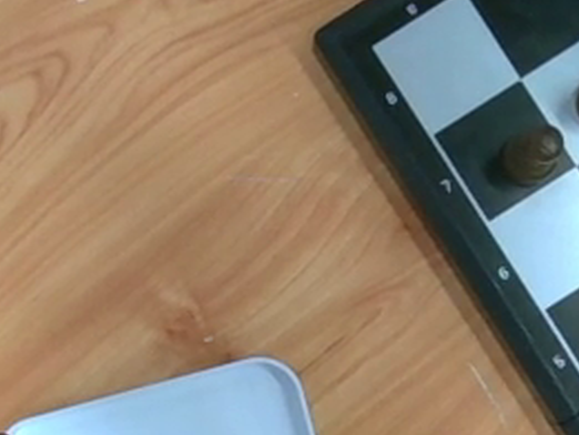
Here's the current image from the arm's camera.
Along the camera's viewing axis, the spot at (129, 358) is 12 in out.
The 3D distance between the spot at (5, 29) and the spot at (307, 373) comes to 6 in.
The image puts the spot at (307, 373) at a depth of 12 in.
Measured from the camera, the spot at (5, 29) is 13 in away.
